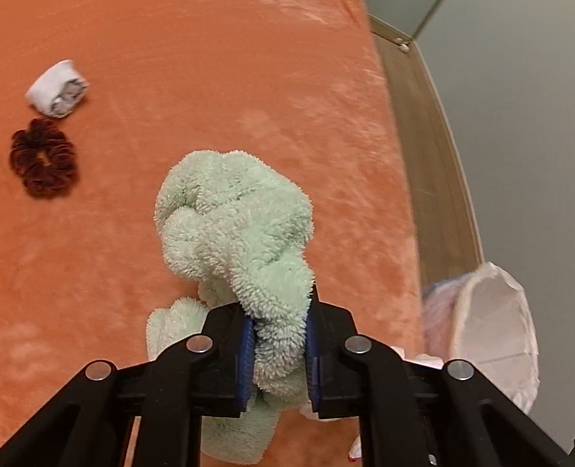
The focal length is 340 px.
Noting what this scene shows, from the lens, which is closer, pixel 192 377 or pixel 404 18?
pixel 192 377

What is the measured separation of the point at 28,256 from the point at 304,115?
1.223 feet

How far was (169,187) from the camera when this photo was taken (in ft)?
0.409

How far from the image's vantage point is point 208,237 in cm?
11.7

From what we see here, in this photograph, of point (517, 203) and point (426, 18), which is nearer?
point (517, 203)

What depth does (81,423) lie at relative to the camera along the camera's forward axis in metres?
0.050

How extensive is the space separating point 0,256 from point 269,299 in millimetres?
279

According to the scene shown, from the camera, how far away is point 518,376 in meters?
0.424

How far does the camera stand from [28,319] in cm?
21.5

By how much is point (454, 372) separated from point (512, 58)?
1.569 meters

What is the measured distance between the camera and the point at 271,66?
44.8cm

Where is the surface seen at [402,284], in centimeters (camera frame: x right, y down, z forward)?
(14.0, 6.5, 39.0)

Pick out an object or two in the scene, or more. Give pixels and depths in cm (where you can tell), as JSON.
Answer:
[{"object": "dark red ruffled scrunchie", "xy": [45, 163], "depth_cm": 25.5}, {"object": "pale green fluffy twisted headband", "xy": [234, 231]}, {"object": "orange plush-covered bed", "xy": [115, 3], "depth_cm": 38.0}, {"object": "small white rolled cloth", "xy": [56, 95], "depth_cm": 26.3}]

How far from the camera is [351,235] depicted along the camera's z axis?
1.259 ft

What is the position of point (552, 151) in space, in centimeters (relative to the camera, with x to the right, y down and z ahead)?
(95.8, -25.7, 89.8)

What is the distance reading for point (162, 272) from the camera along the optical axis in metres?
0.285

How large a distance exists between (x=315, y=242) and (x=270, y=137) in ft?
0.457

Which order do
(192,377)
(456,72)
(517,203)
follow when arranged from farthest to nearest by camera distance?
(456,72)
(517,203)
(192,377)
